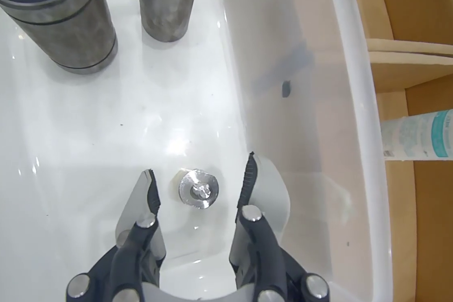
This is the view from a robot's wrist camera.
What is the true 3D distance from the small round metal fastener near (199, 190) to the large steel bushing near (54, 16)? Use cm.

11

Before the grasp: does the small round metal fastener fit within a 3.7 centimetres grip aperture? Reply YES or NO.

YES

